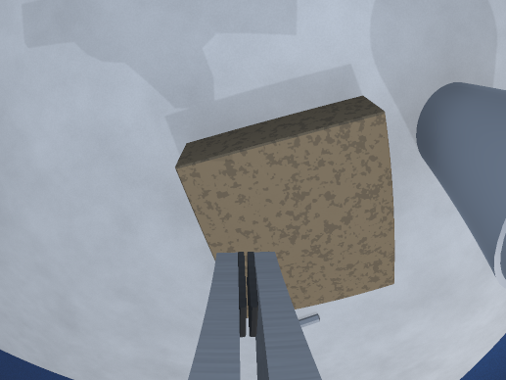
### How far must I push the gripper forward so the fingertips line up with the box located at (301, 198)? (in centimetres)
4.7 centimetres

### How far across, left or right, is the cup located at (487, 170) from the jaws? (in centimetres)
right: 8.7 centimetres

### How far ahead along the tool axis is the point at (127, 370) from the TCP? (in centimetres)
9.7 centimetres

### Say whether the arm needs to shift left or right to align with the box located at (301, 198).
right

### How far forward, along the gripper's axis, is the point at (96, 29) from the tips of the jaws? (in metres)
0.080 metres

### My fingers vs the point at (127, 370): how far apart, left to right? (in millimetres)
left: 112 millimetres

